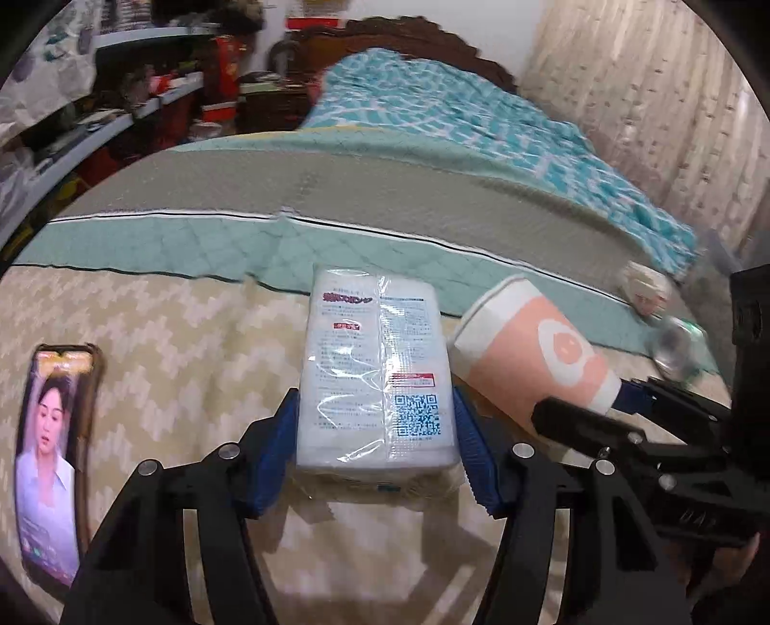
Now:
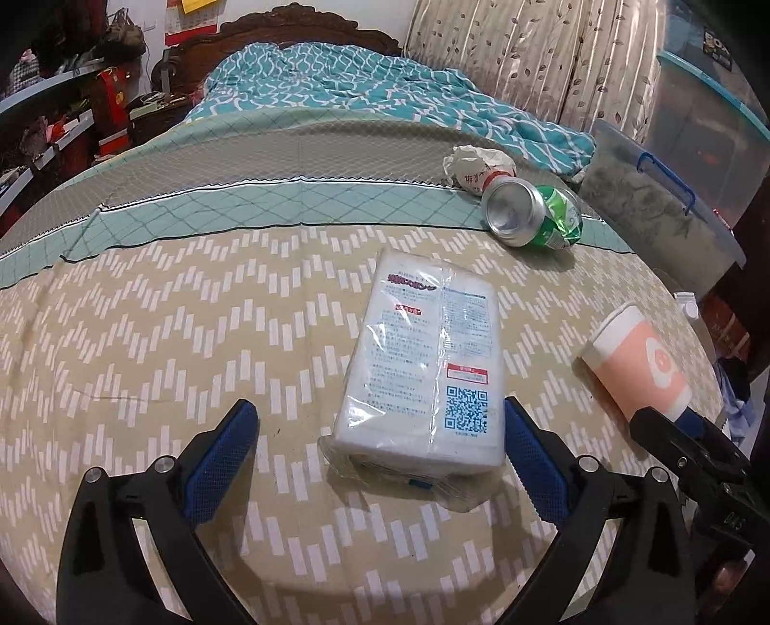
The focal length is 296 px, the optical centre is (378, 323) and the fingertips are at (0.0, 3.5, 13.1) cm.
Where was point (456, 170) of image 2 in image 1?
[631, 287]
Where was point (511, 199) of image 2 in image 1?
[681, 342]
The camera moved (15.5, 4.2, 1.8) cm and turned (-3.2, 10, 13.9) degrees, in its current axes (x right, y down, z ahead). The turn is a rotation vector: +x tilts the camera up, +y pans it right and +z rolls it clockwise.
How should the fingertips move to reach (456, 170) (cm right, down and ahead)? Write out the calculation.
Match in image 1: (631, 287)
Lens distortion: too large to triangulate
Depth by eye ≈ 28.6 cm
Right of the camera ≈ 8.5 cm
Down from the camera ≈ -16.7 cm
Offset = (right, down, depth) − fingertips = (8.5, -16.7, 28.6) − (0.0, 3.5, 13.1) = (8.5, -20.2, 15.5) cm
Between the fingers? no
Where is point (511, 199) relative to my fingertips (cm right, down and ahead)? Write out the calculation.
Match in image 1: (681, 342)
Lens distortion: too large to triangulate
Depth by eye ≈ 21.5 cm
Right of the camera ≈ 11.2 cm
Down from the camera ≈ -10.4 cm
Offset = (right, down, depth) − fingertips = (11.2, -10.4, 21.5) − (0.0, 3.5, 13.1) = (11.2, -13.9, 8.4) cm
Between the fingers? no
